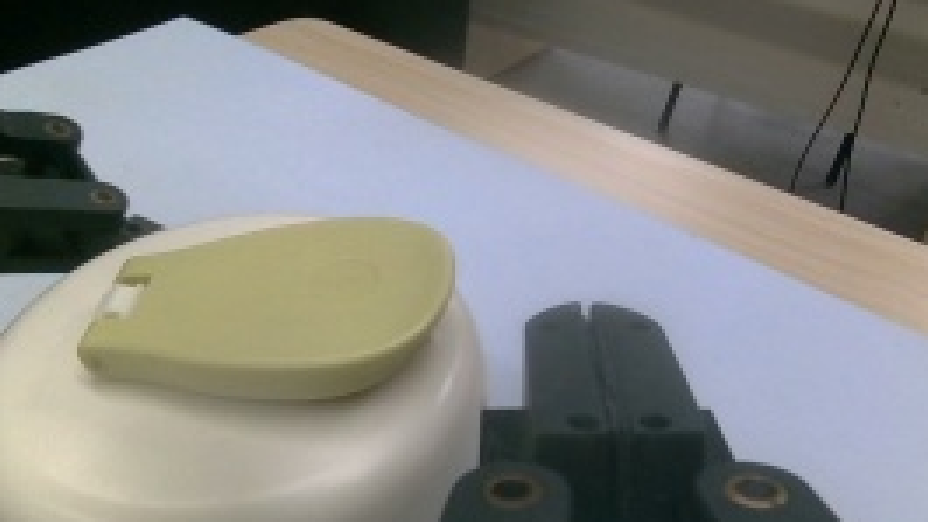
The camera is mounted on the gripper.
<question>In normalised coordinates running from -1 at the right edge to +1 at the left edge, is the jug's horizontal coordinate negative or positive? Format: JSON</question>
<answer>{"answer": "positive"}</answer>
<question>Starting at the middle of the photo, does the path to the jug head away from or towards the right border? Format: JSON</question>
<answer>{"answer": "away from"}</answer>
